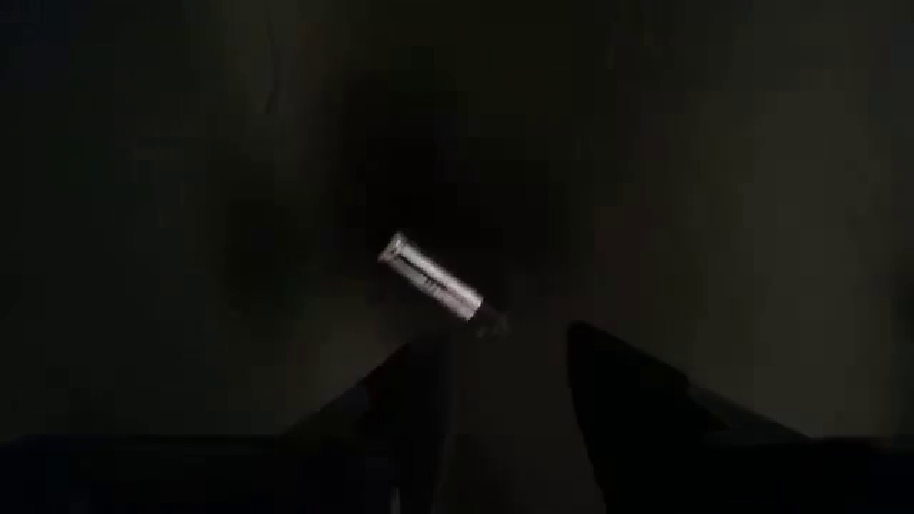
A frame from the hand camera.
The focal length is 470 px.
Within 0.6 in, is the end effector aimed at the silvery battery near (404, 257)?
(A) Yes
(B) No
B

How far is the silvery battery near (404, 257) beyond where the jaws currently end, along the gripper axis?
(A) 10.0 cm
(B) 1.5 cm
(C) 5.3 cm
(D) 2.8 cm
D

